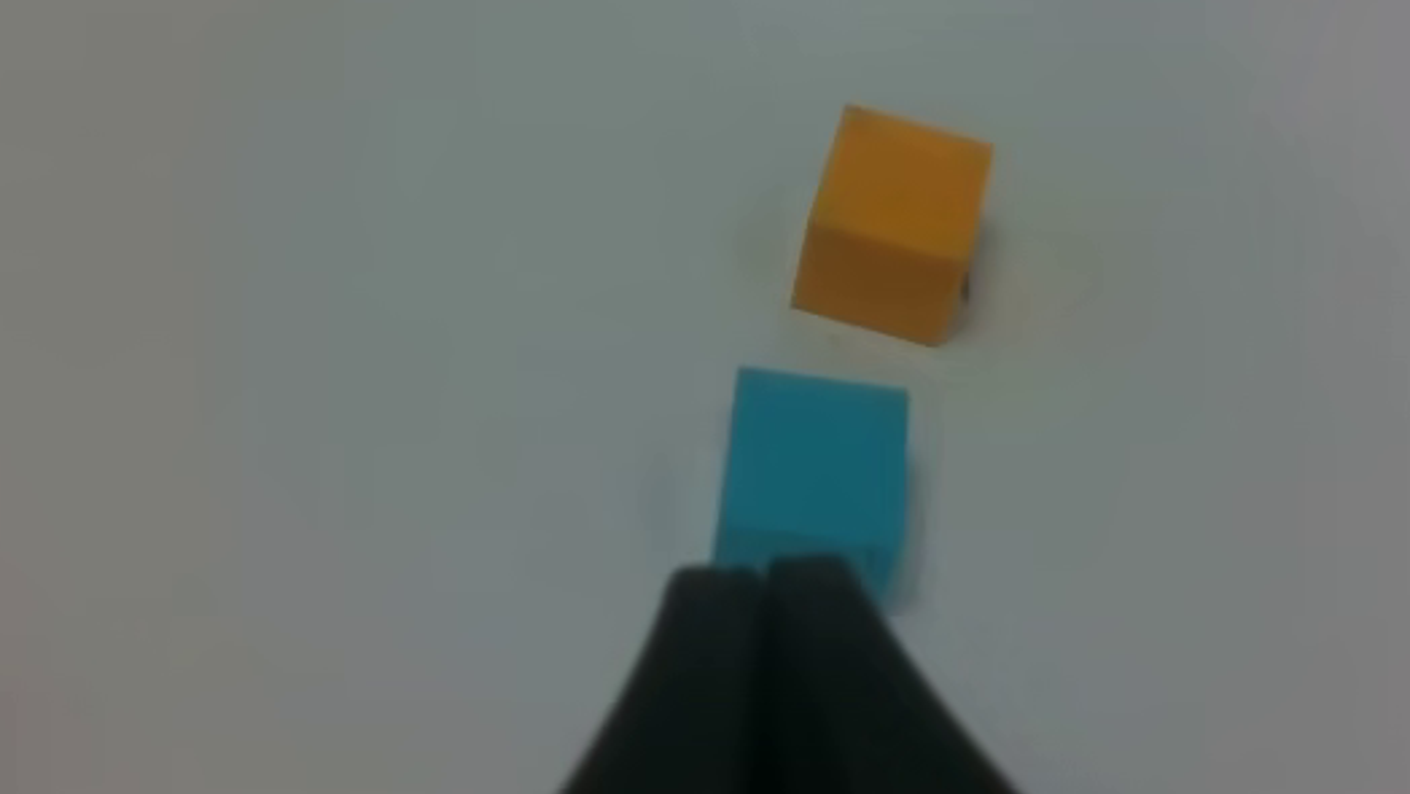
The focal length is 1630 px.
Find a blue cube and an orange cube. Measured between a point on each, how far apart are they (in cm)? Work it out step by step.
Blue cube: pixel (816, 469), depth ≈ 35.8 cm
Orange cube: pixel (894, 216), depth ≈ 40.1 cm
Gap in the image plane ≈ 6.0 cm
Depth gap = 40.1 − 35.8 = 4.3 cm
Straight-line distance = √(gap in the image plane² + depth gap²) = √(6.0² + 4.3²) = 7.4 cm
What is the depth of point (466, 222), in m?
0.437
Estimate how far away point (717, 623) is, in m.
0.104
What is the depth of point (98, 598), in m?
0.365
